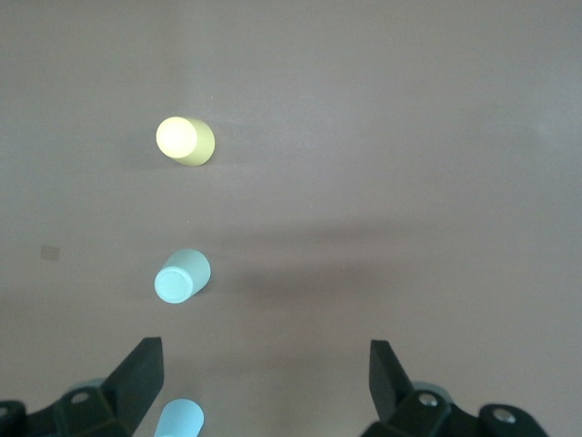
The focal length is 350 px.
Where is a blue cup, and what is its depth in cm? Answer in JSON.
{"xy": [179, 421], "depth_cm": 57.9}
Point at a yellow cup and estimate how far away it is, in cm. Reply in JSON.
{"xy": [184, 140], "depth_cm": 48.1}
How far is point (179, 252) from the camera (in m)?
0.579
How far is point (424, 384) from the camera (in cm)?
62.4
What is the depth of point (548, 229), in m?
0.600
